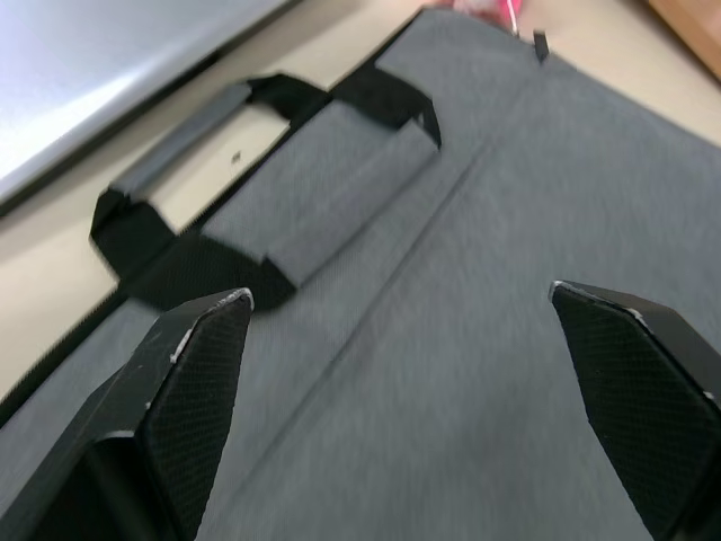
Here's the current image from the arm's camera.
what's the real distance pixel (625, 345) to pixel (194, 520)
7.7 cm
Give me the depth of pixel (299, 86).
25.7 cm
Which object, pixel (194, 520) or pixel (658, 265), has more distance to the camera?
pixel (658, 265)
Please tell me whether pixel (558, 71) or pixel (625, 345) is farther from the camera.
pixel (558, 71)
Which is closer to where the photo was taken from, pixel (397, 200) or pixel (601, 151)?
pixel (397, 200)
